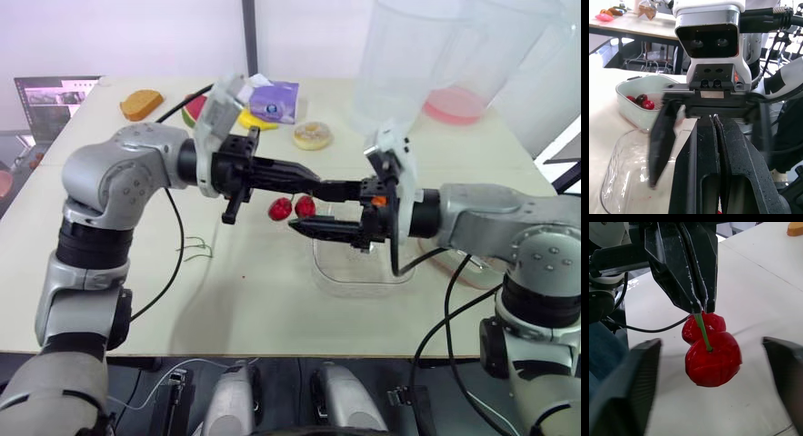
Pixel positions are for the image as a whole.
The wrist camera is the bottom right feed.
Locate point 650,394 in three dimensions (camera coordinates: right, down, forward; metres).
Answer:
(-0.020, 0.029, 0.078)

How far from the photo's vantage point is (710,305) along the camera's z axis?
79 millimetres

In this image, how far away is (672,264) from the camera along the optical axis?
0.242 ft

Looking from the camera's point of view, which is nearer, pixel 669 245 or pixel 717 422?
pixel 669 245

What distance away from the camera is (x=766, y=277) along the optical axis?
0.43 metres

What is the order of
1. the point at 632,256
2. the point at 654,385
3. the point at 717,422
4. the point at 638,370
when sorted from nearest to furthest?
the point at 638,370 → the point at 654,385 → the point at 632,256 → the point at 717,422

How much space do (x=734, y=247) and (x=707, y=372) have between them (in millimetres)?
597

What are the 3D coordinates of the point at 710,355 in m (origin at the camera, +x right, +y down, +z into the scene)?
(0.007, 0.014, 0.091)

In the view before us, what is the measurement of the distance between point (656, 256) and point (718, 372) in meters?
0.06

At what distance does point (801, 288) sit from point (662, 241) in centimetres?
37.8

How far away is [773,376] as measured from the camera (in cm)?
9.6

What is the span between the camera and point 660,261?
7.8 centimetres

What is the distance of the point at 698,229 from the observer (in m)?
0.08

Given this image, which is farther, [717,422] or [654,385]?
[717,422]

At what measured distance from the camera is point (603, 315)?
27.9 centimetres

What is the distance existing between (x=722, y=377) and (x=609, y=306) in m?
0.24

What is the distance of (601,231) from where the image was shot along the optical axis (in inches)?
7.47
